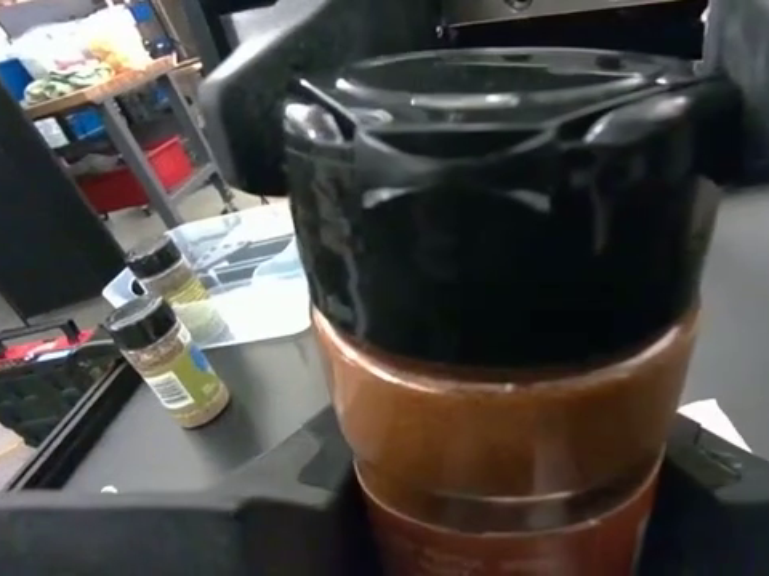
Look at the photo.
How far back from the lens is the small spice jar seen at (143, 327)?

Estimated at 14.4 in.

